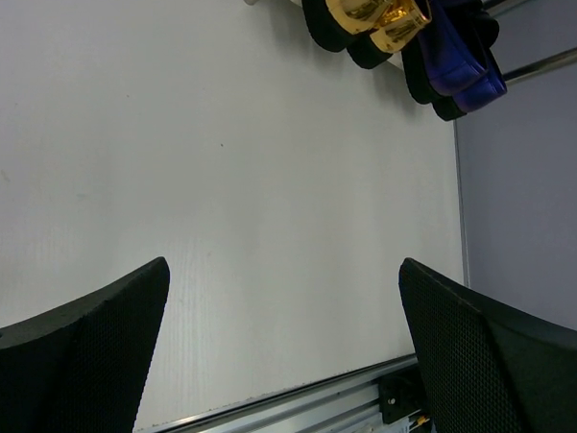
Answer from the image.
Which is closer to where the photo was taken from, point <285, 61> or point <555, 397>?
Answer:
point <555, 397>
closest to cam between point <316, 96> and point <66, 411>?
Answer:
point <66, 411>
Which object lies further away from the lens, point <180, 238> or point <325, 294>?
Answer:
point <325, 294>
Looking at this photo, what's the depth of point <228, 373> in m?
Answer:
~0.413m
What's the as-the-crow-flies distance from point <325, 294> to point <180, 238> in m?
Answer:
~0.224m
